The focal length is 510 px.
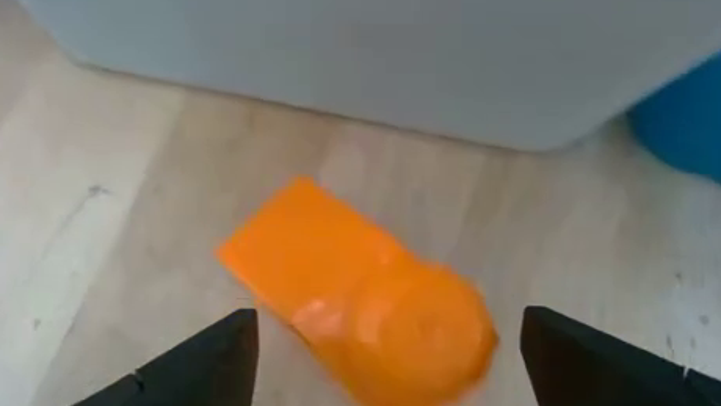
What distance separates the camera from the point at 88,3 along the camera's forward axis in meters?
0.121

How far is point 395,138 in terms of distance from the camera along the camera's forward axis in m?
0.161

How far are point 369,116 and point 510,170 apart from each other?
1.88 inches

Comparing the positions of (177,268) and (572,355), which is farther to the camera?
(177,268)

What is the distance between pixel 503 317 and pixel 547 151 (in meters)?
0.052

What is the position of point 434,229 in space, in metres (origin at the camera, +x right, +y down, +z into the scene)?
(0.022, 0.008, 0.154)

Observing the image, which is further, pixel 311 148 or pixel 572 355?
pixel 311 148

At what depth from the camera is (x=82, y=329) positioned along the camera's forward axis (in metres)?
0.133

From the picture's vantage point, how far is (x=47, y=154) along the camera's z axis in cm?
14.7

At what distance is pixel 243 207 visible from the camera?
0.488 feet

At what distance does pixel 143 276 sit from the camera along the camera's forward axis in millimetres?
139

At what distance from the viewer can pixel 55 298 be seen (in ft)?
0.441

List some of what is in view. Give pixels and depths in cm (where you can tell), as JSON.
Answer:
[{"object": "grey-white bin", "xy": [381, 27], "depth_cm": 11.1}, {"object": "orange block", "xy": [359, 325]}]

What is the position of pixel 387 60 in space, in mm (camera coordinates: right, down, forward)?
(6, -33, 122)

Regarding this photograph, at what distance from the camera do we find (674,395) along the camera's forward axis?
0.065 meters

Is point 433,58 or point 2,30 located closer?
point 433,58

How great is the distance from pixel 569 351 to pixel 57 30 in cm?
14.7

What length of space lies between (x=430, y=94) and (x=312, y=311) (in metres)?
0.063
